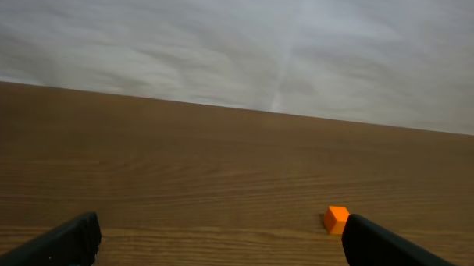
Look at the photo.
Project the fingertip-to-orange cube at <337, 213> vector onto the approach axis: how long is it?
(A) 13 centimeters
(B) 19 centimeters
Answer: B
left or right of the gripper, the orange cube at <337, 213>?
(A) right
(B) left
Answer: A
